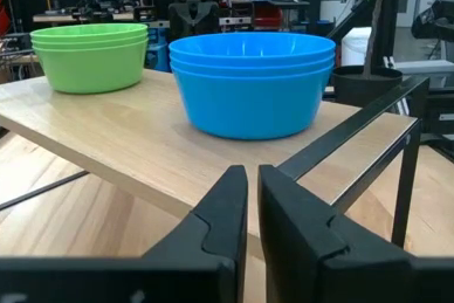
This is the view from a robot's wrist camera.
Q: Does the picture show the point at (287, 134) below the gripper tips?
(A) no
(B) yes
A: (A) no
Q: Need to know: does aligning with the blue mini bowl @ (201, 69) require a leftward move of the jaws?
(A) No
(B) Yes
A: (B) Yes
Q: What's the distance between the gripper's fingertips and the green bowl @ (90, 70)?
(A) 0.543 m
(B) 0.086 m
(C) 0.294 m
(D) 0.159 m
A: (C) 0.294 m
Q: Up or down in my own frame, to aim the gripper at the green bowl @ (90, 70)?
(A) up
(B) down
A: (B) down
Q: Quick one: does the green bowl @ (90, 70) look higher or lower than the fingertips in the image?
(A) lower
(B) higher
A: (B) higher
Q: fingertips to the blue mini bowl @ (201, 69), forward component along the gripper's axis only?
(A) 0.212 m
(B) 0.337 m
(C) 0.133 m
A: (C) 0.133 m
